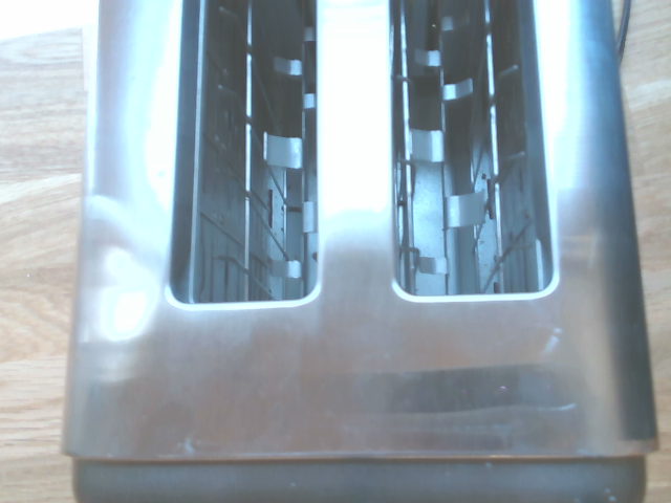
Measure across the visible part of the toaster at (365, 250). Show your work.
True span ≈ 13.9 cm
Edge pixels: (80, 250), (637, 250)
Apparent span = 637 - 80 = 557 px
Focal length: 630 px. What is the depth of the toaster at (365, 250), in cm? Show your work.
Distance = focal length × true span / apparent span = 630 × 13.9 / 557 = 15.7 cm
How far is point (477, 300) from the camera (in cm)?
15.0
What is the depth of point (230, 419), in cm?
14.9
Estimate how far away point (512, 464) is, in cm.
14.4
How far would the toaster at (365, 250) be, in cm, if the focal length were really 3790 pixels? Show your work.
Distance = focal length × true span / apparent span = 3790 × 13.9 / 557 = 94.6 cm
